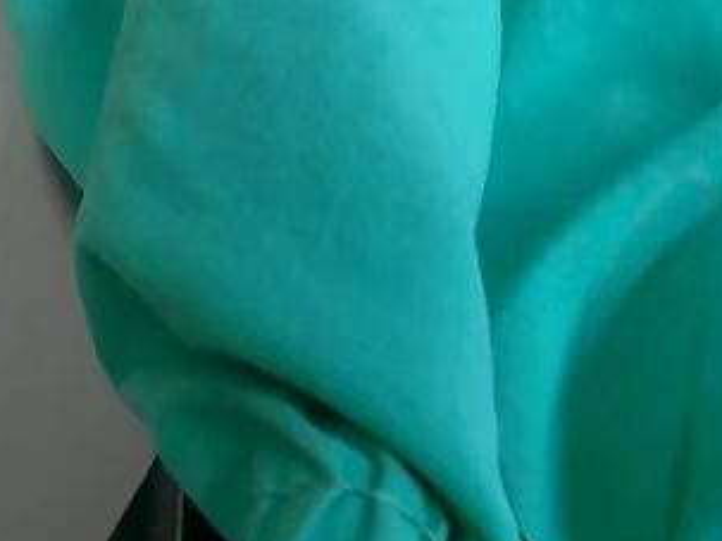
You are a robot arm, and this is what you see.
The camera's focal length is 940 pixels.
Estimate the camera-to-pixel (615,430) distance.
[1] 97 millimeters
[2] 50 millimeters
[1] 97 millimeters

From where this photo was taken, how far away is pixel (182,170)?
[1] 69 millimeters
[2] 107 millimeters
[1] 69 millimeters

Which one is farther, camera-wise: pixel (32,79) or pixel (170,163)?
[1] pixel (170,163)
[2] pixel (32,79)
[2] pixel (32,79)

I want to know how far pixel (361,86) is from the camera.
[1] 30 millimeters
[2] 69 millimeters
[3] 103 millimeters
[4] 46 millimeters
[2] 69 millimeters

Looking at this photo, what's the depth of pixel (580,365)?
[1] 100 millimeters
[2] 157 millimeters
[1] 100 millimeters

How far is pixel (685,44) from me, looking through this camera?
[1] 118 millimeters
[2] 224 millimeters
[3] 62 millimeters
[1] 118 millimeters

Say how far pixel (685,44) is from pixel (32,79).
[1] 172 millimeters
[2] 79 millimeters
[2] 79 millimeters

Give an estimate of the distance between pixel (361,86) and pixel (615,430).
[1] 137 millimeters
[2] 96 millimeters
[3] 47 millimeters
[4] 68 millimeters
[3] 47 millimeters

